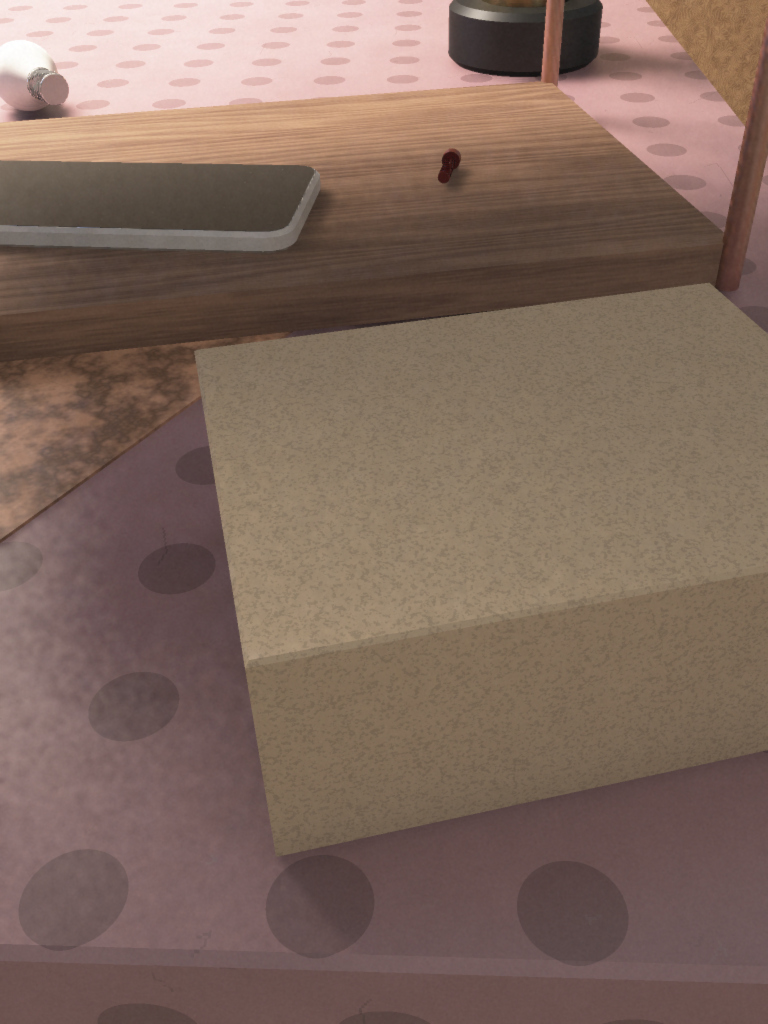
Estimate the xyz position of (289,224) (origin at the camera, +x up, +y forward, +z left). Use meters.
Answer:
(0.104, 0.353, 0.034)

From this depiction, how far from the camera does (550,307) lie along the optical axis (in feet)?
0.785

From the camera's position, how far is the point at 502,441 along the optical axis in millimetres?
194

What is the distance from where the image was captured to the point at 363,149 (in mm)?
440

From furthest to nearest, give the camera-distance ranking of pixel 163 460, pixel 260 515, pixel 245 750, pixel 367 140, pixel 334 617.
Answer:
1. pixel 367 140
2. pixel 163 460
3. pixel 245 750
4. pixel 260 515
5. pixel 334 617

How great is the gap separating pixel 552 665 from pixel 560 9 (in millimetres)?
437

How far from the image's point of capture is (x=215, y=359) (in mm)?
223

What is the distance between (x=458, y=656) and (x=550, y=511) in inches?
1.36

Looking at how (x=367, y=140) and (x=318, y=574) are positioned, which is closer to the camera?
(x=318, y=574)

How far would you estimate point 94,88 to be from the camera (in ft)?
1.953

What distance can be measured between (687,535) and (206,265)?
230 mm

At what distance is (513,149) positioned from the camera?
435 millimetres

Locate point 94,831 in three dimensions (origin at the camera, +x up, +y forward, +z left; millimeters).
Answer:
(-61, 187, 56)

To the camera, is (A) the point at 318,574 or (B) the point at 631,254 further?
(B) the point at 631,254

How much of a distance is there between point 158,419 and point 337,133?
0.734ft

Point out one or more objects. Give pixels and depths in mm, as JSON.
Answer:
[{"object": "bolt", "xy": [449, 164], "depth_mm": 404}]

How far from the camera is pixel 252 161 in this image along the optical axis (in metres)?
0.431

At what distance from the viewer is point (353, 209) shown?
15.13 inches
